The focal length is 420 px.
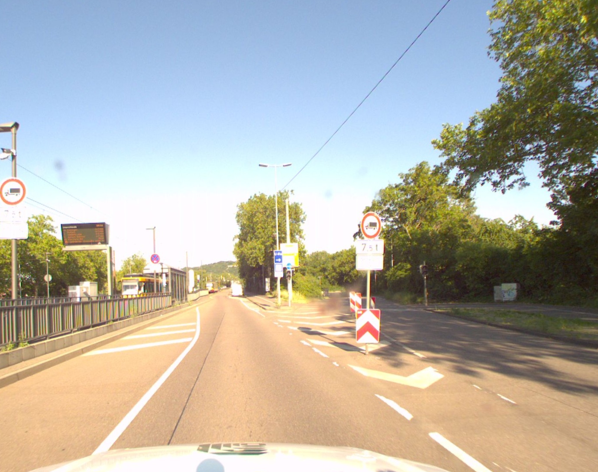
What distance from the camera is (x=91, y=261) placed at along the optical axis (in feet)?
241

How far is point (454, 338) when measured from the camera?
45.6ft

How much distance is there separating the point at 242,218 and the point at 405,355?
208ft

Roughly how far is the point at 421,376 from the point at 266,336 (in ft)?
24.0

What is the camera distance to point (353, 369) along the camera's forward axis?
27.4 feet

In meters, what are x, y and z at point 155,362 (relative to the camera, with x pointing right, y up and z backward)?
(-3.24, -2.78, -8.75)

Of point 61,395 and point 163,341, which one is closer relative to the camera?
point 61,395

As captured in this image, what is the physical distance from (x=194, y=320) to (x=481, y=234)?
3497 cm

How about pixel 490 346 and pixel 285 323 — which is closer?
pixel 490 346

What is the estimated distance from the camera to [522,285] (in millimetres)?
32544

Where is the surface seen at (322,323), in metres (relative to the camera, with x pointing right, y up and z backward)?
(0.93, -4.04, -19.60)

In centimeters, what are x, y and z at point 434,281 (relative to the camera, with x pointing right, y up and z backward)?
(1103, -398, -3820)

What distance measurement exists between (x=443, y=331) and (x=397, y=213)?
29286 millimetres

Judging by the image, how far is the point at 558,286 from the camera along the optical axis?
89.7 feet

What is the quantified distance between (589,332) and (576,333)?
506 millimetres

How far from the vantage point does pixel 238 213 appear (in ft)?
247

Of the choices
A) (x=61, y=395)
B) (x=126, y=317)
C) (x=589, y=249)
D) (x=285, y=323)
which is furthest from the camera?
(x=589, y=249)

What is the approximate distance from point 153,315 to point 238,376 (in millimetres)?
14113

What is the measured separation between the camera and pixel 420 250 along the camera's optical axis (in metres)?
38.2

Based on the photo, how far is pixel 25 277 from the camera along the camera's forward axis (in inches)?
2179

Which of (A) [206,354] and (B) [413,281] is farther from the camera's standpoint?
(B) [413,281]

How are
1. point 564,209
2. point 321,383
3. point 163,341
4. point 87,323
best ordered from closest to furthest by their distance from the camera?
1. point 321,383
2. point 87,323
3. point 163,341
4. point 564,209

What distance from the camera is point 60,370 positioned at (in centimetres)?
758
